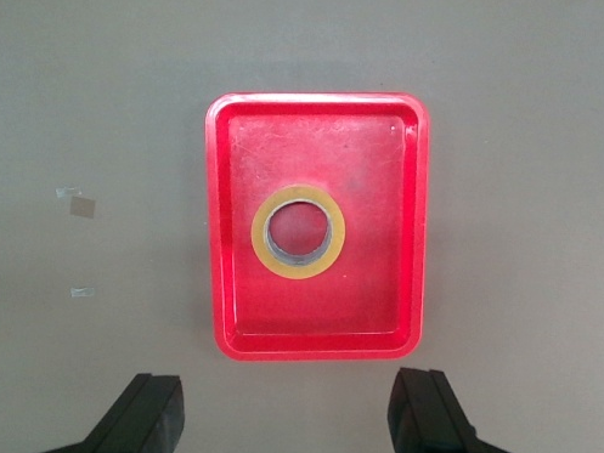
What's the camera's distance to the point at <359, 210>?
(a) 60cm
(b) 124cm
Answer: a
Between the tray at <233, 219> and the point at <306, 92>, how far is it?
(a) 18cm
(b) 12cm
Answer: a
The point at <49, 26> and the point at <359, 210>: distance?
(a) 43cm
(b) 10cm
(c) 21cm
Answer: a
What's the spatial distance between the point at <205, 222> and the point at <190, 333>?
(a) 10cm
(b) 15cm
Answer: b
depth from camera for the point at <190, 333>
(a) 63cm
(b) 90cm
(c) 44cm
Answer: a
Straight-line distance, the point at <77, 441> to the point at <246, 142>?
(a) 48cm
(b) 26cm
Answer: a
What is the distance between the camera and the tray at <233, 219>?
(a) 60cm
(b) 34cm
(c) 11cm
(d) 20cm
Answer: a
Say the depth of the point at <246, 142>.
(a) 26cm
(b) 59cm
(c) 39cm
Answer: b
